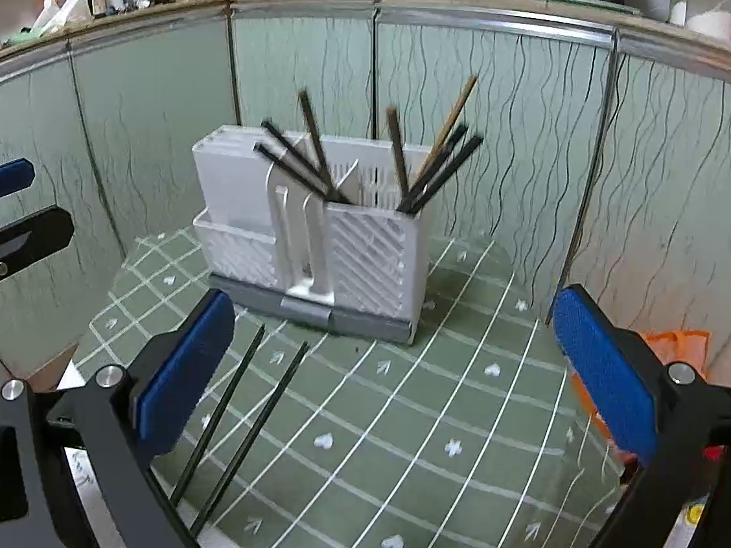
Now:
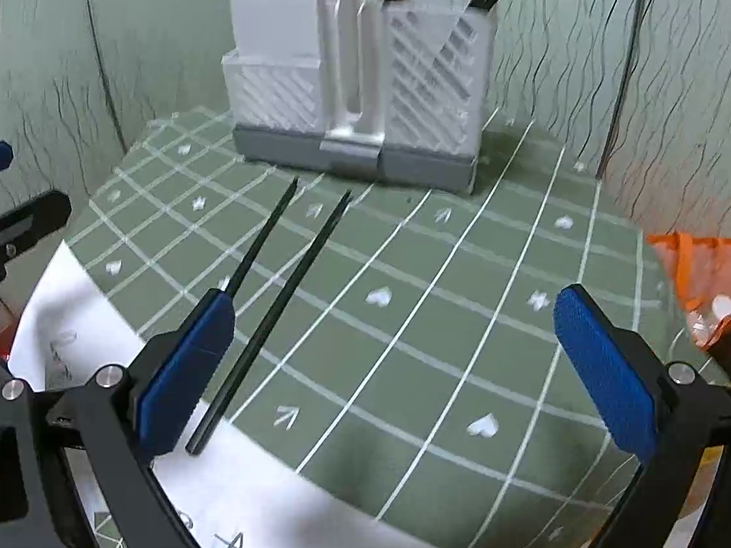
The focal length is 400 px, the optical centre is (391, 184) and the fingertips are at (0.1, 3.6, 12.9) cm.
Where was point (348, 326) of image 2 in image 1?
[299, 463]
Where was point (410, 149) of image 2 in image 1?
[356, 311]
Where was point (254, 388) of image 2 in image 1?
[230, 503]
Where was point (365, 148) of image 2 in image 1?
[319, 307]
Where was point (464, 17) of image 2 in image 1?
[393, 219]
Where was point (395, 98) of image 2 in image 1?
[340, 274]
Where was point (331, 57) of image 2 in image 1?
[284, 236]
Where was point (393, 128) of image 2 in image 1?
[340, 294]
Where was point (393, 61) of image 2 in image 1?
[334, 246]
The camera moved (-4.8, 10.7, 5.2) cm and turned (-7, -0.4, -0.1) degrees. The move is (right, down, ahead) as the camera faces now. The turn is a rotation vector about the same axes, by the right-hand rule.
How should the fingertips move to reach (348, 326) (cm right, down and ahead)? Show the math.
Match in image 1: (299, 463)
Lens distortion: too large to triangulate
Depth ~ 24.0 cm
Right of the camera ~ -2.7 cm
Down from the camera ~ 9.0 cm
Offset = (right, down, depth) - fingertips = (-2.7, 9.0, 24.0) - (0.1, 3.6, 12.9) = (-2.8, 5.4, 11.1) cm
Would the fingertips close on that exact spot? no
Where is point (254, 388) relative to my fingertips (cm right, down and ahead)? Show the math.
Match in image 1: (230, 503)
Lens distortion: too large to triangulate
Depth ~ 20.1 cm
Right of the camera ~ -8.0 cm
Down from the camera ~ 11.9 cm
Offset = (right, down, depth) - fingertips = (-8.0, 11.9, 20.1) - (0.1, 3.6, 12.9) = (-8.1, 8.3, 7.2) cm
Would the fingertips close on that exact spot? no
